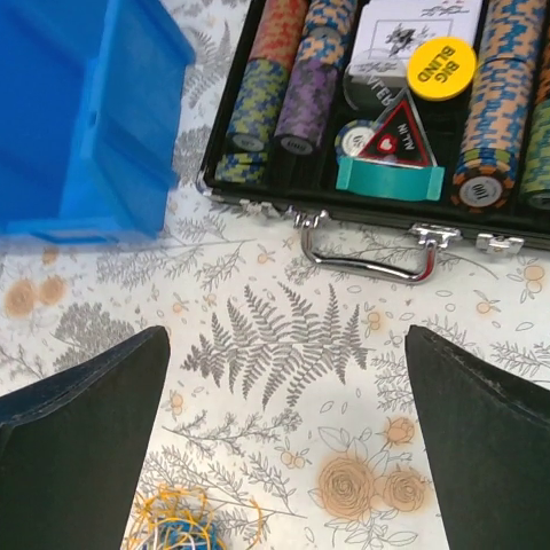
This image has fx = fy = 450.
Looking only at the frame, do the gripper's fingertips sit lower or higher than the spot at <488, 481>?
higher

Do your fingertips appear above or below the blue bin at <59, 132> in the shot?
below

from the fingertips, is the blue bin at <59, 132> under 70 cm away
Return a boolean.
true

